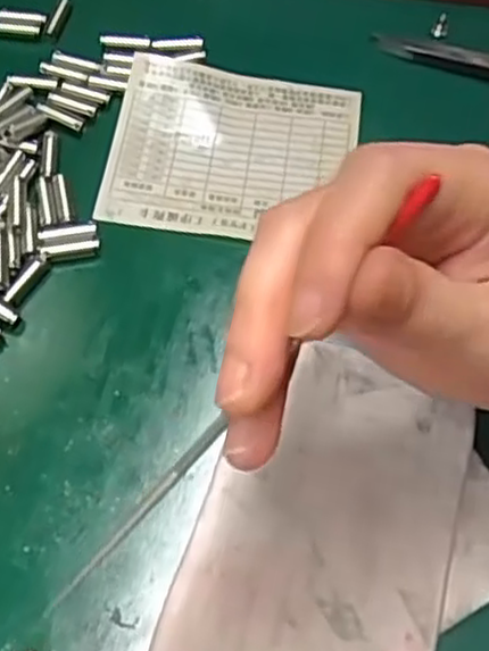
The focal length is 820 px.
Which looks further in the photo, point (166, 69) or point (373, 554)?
point (166, 69)

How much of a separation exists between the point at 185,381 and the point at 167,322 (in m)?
0.026

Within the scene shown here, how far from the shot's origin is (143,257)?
0.341 meters

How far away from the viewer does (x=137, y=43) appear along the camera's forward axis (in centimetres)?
37.8

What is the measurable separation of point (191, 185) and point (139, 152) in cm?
2.9

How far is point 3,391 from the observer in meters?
0.315

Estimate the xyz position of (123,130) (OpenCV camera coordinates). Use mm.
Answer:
(-56, -90, 364)

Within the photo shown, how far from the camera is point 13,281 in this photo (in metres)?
0.328

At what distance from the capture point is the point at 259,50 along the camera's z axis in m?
0.444

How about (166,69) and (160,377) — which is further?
(166,69)

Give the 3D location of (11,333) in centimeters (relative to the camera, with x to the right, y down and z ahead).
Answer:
(-9.4, 0.3, 32.6)

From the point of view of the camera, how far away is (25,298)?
0.328 metres

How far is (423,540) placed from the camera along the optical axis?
29.9 cm

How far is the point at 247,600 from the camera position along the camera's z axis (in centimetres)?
28.4

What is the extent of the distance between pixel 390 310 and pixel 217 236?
0.178 metres

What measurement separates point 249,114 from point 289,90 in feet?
0.073

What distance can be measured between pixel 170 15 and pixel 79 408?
23.2cm

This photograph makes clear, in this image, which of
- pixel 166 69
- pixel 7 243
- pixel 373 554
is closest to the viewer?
pixel 373 554

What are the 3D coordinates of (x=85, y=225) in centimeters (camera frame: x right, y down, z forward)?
(-6.7, -4.3, 33.8)

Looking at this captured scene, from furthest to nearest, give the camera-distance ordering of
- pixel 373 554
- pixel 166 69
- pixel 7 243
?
1. pixel 166 69
2. pixel 7 243
3. pixel 373 554

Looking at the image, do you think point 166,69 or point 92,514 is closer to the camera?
point 92,514

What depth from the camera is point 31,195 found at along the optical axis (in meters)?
0.345

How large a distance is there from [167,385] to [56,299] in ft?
0.193
